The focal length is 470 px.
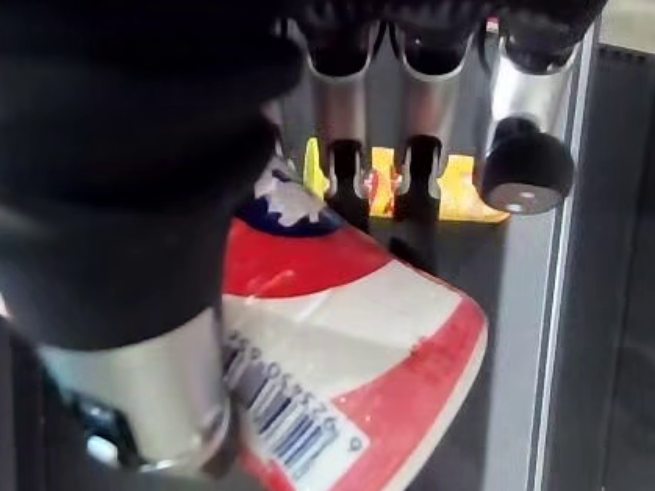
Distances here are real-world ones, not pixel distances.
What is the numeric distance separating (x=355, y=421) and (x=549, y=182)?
3.04 inches

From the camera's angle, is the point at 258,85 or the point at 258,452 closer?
the point at 258,85

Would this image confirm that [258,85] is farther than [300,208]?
No

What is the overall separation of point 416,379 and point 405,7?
0.061m

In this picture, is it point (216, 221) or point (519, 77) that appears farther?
point (519, 77)

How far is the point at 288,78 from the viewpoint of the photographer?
62mm

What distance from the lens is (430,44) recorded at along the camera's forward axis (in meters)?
0.115

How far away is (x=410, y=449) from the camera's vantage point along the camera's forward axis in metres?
0.083

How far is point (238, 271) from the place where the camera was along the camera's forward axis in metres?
0.099

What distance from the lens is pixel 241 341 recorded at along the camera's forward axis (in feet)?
0.301

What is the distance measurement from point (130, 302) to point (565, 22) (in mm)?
80

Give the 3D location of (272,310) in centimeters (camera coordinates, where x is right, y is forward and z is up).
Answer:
(-1.1, 9.4, -1.3)

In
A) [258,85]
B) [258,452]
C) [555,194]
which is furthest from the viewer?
[555,194]

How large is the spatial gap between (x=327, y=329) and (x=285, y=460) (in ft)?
0.078

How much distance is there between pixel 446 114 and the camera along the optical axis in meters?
0.134

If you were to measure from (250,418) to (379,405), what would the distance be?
24 mm

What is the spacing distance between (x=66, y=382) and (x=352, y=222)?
0.096 metres

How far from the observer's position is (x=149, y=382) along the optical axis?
2.76 inches

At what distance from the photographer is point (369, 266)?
0.101 metres

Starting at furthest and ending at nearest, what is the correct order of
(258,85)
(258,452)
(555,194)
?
(555,194), (258,452), (258,85)

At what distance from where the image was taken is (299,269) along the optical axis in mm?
99

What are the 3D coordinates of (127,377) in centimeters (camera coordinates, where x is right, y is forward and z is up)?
(-2.8, 6.9, -1.9)

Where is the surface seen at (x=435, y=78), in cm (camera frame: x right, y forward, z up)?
(2.8, 12.3, 4.4)
